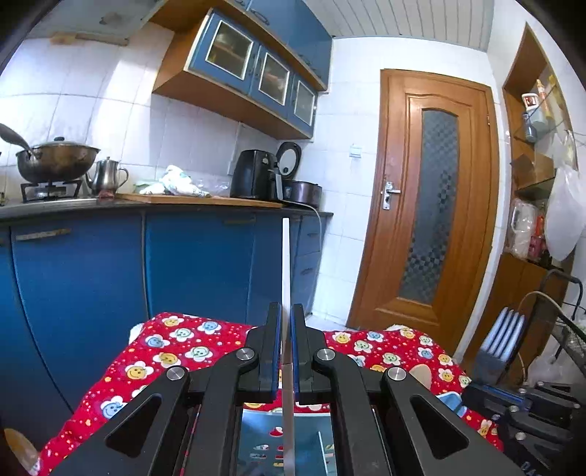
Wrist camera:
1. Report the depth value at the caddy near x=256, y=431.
Around 12.0 centimetres.
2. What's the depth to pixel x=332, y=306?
It's 161.4 centimetres away.
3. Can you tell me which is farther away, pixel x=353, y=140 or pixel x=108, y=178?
Pixel x=353, y=140 is more distant.
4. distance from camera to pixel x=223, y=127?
I'd say 118.7 centimetres.
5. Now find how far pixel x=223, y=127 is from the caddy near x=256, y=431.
Straight line: 142.6 centimetres.
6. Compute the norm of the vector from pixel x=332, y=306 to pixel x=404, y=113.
Best guess: 147.2 centimetres.
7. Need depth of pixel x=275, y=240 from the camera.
Maybe 105.1 centimetres.
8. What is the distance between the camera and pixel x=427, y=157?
I'd say 114.3 centimetres.
